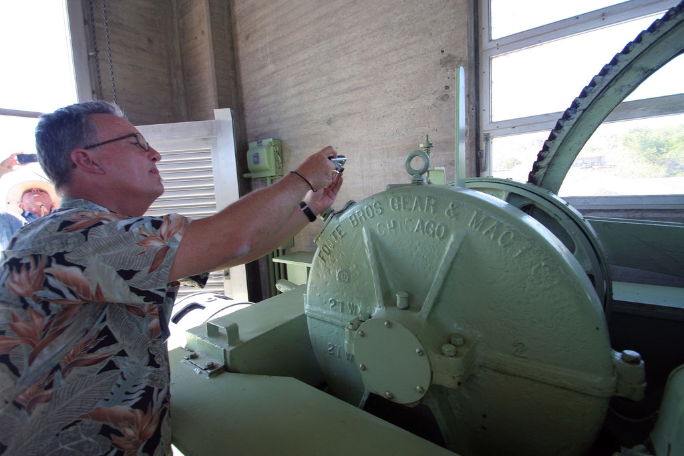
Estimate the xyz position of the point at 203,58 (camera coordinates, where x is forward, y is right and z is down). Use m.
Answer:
(4.10, -1.72, -2.10)

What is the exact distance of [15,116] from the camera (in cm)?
310

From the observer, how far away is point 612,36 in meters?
2.01

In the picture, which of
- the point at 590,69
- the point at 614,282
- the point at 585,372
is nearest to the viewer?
the point at 585,372

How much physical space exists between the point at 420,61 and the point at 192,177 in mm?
2652

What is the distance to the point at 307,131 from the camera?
3.55m

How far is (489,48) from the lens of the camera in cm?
238

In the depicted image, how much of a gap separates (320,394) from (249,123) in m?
3.81

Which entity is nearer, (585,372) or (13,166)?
(585,372)

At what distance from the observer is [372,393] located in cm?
108

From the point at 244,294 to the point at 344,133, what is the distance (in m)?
2.15

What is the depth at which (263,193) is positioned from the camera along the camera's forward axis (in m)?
0.85

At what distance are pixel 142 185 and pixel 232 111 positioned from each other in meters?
3.52

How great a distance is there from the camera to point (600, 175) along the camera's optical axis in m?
2.14

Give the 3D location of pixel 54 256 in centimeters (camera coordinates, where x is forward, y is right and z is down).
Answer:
(69, -60, 6)

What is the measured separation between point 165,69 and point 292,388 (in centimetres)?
471

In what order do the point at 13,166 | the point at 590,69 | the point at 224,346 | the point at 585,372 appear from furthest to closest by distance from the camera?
the point at 13,166
the point at 590,69
the point at 224,346
the point at 585,372

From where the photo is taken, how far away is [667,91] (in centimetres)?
186

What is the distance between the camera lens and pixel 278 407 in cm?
97

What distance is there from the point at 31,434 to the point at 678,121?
3002mm

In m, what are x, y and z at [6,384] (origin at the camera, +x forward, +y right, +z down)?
(0.72, -0.73, 0.34)

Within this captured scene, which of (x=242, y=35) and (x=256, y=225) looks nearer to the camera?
(x=256, y=225)

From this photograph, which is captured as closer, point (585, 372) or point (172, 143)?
point (585, 372)
